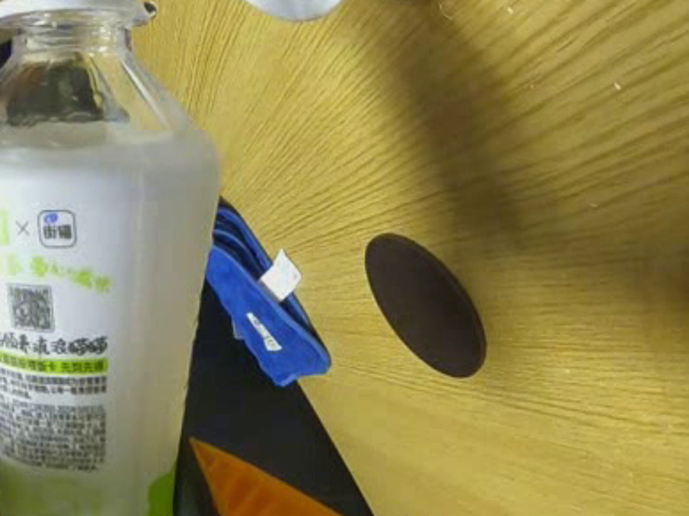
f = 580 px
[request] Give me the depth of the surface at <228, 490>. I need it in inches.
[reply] 4.9 in.
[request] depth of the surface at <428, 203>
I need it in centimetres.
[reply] 26.3 cm.
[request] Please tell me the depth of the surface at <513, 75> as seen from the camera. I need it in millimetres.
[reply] 171 mm.
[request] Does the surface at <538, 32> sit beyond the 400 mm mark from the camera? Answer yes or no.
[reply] No.
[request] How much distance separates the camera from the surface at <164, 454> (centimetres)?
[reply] 12.1 cm.
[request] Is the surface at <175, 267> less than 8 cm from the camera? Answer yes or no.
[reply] No.
